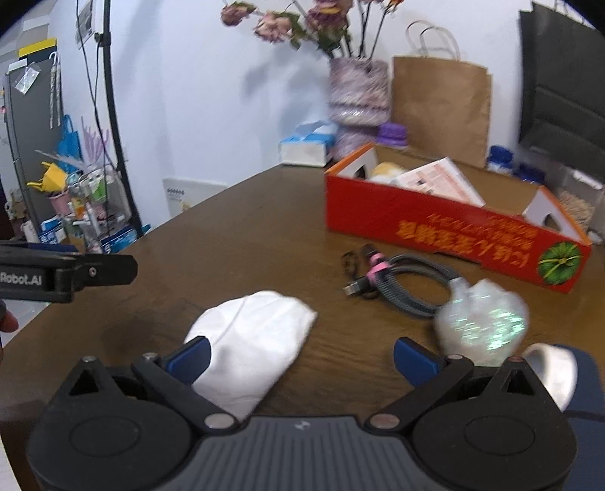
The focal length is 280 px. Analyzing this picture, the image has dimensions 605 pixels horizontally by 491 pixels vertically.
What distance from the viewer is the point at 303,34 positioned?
1.370 ft

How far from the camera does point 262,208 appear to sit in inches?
15.96

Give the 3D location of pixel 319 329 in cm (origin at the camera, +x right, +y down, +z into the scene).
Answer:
(1.2, 4.4, 21.6)

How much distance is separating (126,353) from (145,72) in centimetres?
124.5

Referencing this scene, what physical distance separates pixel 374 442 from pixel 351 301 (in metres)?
0.19

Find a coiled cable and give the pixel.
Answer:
(401, 281)

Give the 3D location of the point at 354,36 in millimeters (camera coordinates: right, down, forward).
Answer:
(122, -561, 481)

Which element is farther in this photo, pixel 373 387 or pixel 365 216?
pixel 365 216

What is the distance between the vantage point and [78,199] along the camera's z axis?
129.7 centimetres

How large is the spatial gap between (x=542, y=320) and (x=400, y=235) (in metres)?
0.19

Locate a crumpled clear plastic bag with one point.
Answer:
[483, 321]

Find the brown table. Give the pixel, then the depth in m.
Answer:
(245,242), 0.326 m

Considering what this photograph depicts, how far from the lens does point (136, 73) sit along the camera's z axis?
851 mm

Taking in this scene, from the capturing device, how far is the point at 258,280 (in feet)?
0.88

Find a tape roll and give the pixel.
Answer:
(552, 369)

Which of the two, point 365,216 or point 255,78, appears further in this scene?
point 255,78

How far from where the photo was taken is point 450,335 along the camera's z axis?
0.15m

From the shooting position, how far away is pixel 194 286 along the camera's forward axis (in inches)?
10.40

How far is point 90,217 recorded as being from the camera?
1270 mm

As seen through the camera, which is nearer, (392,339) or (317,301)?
(392,339)

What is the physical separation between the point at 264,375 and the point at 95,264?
12.1 centimetres
